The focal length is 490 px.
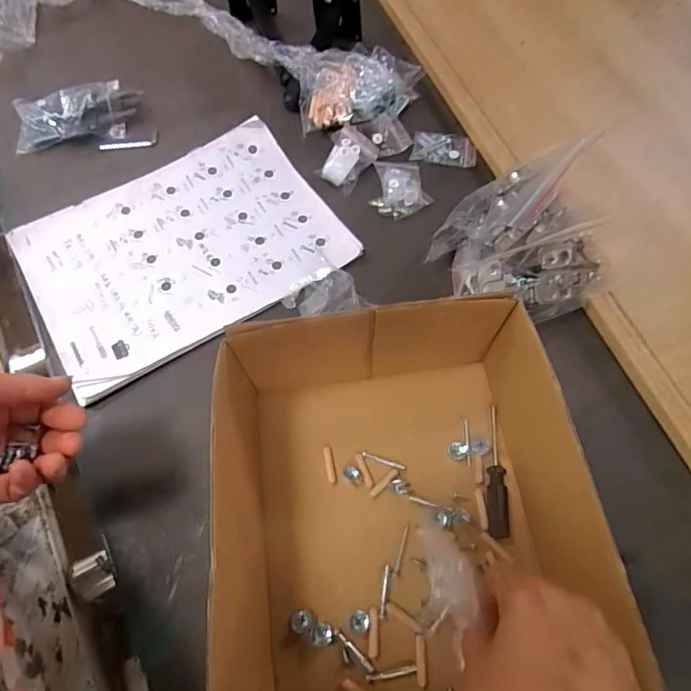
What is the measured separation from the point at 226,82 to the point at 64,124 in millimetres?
191

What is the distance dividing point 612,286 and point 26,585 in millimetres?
535

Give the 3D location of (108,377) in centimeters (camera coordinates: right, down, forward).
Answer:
(-20.3, 2.7, 41.7)

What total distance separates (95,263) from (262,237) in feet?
0.534

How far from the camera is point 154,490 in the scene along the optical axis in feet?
1.310

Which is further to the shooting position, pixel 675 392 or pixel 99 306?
pixel 99 306

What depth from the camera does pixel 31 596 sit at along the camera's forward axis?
35.6 cm

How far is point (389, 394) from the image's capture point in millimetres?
397

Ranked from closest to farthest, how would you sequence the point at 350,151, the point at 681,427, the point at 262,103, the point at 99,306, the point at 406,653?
the point at 406,653 < the point at 681,427 < the point at 99,306 < the point at 350,151 < the point at 262,103

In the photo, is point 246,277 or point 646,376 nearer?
point 646,376

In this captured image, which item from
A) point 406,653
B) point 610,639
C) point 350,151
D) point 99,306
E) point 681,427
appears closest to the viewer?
point 610,639

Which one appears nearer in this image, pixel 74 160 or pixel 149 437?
pixel 149 437

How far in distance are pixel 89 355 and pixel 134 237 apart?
0.133 metres

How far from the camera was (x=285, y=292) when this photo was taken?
17.68 inches

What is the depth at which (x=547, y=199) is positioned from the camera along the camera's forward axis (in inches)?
13.46

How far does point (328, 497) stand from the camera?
0.372 metres

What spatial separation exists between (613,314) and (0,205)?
24.50 inches

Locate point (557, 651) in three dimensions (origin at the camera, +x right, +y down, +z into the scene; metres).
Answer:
(0.089, 0.128, 0.203)

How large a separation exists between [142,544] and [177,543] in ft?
0.090

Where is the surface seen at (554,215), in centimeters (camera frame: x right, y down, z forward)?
(16.8, -10.4, 39.0)

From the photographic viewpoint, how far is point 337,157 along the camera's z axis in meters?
0.506

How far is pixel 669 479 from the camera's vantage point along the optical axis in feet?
1.241

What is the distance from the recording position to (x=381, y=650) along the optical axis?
329mm
